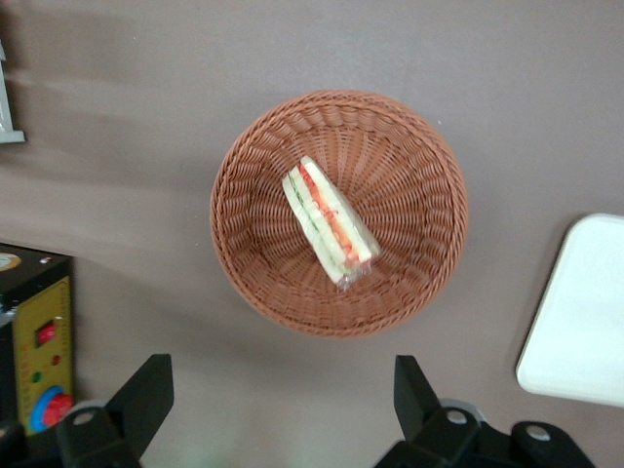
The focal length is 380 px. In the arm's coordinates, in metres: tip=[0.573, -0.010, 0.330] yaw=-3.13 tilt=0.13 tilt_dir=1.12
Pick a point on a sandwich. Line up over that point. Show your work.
Sandwich: pixel (330, 220)
Going straight down, the gripper lands at: (314, 225)
Error right in the picture: about 0.016 m
Error up in the picture: about 0.006 m
Picture right, in the arm's axes = (cos(yaw), sin(yaw)) = (cos(-3.13), sin(-3.13)) = (-1.000, -0.012)
Picture up, in the arm's axes = (-sin(yaw), cos(yaw)) = (0.012, -1.000)
Move = error right * picture right + error up * picture up = 0.016 * (-1.000, -0.012) + 0.006 * (0.012, -1.000) = (-0.016, -0.006) m
New position = tip + move = (0.573, -0.010) + (-0.016, -0.006) = (0.557, -0.016) m
Distance to move = sqrt((-0.016)^2 + (-0.006)^2) = 0.017 m
Lined up already (within 0.02 m)? 0.017 < 0.02, so yes
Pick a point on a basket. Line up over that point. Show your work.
Basket: pixel (429, 205)
Going straight down, the gripper lands at: (314, 225)
Error right in the picture: about 0.135 m
Error up in the picture: about 0.006 m
Picture right, in the arm's axes = (cos(yaw), sin(yaw)) = (cos(-3.13), sin(-3.13)) = (-1.000, -0.012)
Picture up, in the arm's axes = (-sin(yaw), cos(yaw)) = (0.012, -1.000)
Move = error right * picture right + error up * picture up = 0.135 * (-1.000, -0.012) + 0.006 * (0.012, -1.000) = (-0.135, -0.008) m
New position = tip + move = (0.573, -0.010) + (-0.135, -0.008) = (0.438, -0.018) m
Distance to move = sqrt((-0.135)^2 + (-0.008)^2) = 0.135 m
Lined up already (within 0.02 m)? 0.135 >= 0.02, so no
